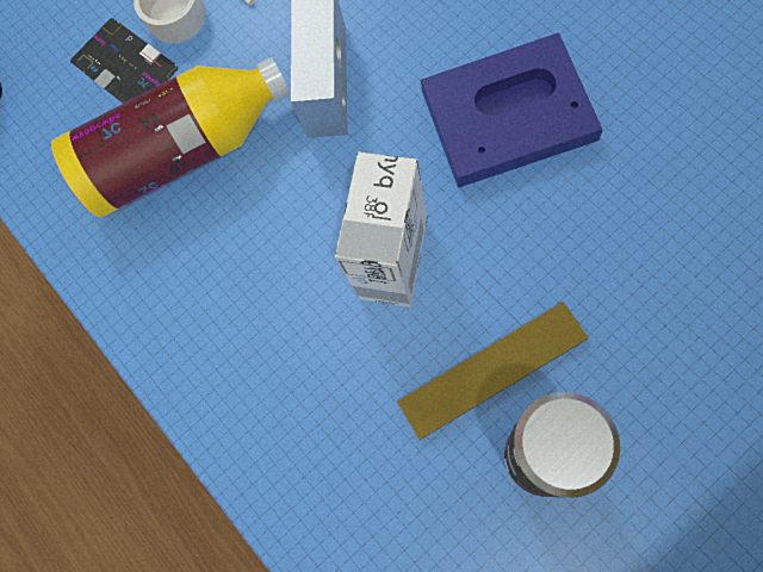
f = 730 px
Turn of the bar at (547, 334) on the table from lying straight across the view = 30°
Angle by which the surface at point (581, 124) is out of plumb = 90°
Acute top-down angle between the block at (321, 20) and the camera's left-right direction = 88°
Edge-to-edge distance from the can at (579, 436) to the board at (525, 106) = 18.0 centimetres
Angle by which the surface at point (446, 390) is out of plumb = 90°
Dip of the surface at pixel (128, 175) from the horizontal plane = 60°
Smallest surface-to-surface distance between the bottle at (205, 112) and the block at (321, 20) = 0.7 centimetres
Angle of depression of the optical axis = 73°
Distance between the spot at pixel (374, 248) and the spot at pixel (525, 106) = 19.1 centimetres
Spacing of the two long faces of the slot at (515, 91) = 2.7 centimetres
